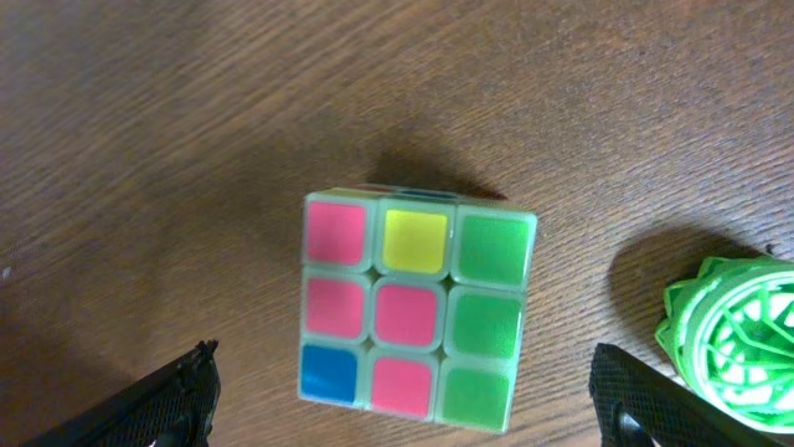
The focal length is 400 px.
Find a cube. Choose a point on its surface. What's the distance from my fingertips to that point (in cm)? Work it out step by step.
Where the fingertips would meet: at (392, 370), depth ≈ 9.5 cm
Cube: at (410, 303), depth ≈ 10.0 cm
Ahead = object depth − fingertip depth = 10.0 − 9.5 = 0.5 cm
Right of the fingertips ≈ 0.4 cm
Down from the fingertips ≈ -1.5 cm
Straight-line distance = √(ahead² + right² + down²) = √(0.5² + 0.4² + (-1.5)²) = 1.6 cm
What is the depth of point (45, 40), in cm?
17.1
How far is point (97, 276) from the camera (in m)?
0.182
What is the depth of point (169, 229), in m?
0.172
